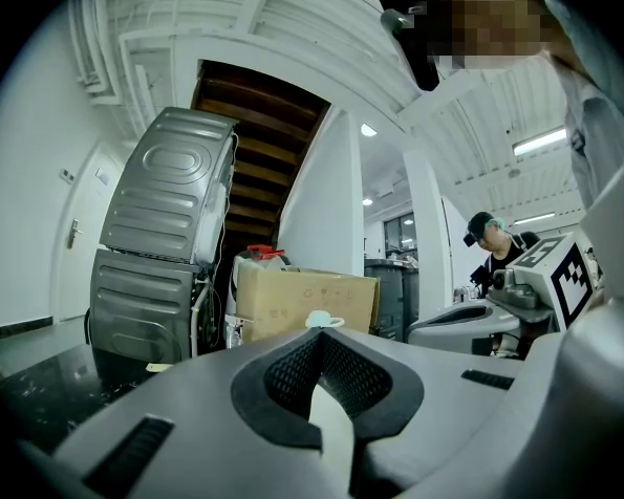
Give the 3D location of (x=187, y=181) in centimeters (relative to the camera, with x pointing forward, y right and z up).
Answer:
(58.8, -57.2, 30.9)

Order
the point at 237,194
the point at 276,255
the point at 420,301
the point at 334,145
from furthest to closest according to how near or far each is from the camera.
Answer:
1. the point at 237,194
2. the point at 334,145
3. the point at 420,301
4. the point at 276,255

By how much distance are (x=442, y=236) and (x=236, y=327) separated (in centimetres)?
158.2

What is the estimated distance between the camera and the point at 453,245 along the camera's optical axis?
163.45 inches

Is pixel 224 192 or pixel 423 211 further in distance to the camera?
pixel 423 211

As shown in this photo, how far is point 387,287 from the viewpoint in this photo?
1.15 metres

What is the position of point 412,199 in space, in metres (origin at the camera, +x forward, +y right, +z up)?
(1.434, 1.047, 0.526)

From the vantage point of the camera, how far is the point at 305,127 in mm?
1440

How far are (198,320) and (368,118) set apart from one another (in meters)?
2.00

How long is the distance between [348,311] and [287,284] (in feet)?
0.91

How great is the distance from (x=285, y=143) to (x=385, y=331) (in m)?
2.02

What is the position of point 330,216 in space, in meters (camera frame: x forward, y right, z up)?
(1.202, 0.146, 0.258)

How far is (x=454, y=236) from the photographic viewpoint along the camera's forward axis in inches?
163.01

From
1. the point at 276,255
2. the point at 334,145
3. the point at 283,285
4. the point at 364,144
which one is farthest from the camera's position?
the point at 364,144

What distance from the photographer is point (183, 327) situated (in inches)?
19.99

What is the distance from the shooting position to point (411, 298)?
1.47m

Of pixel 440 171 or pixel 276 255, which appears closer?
pixel 276 255

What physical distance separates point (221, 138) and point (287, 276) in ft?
2.67

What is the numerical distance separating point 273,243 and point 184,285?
2.00 m

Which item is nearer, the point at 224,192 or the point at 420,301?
the point at 224,192

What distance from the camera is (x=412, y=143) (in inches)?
54.01

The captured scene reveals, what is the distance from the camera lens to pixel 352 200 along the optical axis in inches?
38.90

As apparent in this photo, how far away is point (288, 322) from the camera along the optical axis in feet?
1.54
